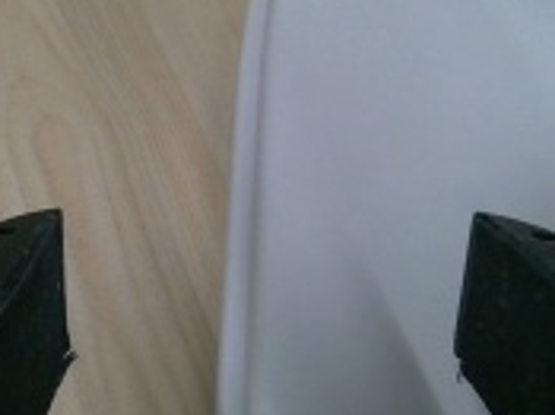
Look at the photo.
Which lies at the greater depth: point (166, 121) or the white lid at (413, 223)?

point (166, 121)

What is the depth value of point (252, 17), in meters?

0.166 meters

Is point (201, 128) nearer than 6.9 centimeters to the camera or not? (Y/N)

N

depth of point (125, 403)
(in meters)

0.143 meters

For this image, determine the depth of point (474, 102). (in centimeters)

14.9 centimeters

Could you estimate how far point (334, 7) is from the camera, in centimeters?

15.7 centimeters

